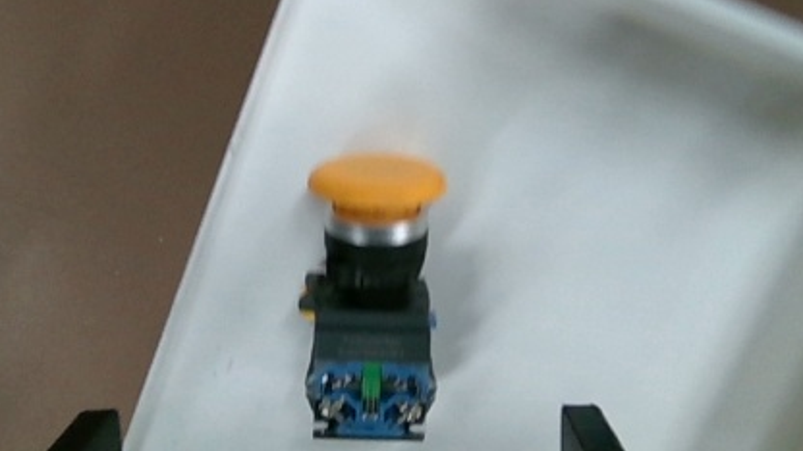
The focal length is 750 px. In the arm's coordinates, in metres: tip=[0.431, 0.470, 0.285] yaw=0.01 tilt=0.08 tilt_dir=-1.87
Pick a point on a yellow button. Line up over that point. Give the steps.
Yellow button: at (371, 301)
Where the gripper would land: (364, 261)
Error right in the picture ≈ 0.003 m
Error up in the picture ≈ -0.016 m
Picture right, in the arm's axes = (cos(yaw), sin(yaw)) = (cos(0.01), sin(0.01)) = (1.000, 0.010)
Picture up, in the arm's axes = (-sin(yaw), cos(yaw)) = (-0.010, 1.000)
Move = error right · picture right + error up · picture up = 0.003 · (1.000, 0.010) + (-0.016) · (-0.010, 1.000) = (0.003, -0.016) m
Goal = tip + move = (0.431, 0.470) + (0.003, -0.016) = (0.434, 0.454) m
Distance to move = √(0.003² + (-0.016)²) = 0.016 m
Lined up before the move (within 0.02 m)? 0.016 < 0.02, so yes
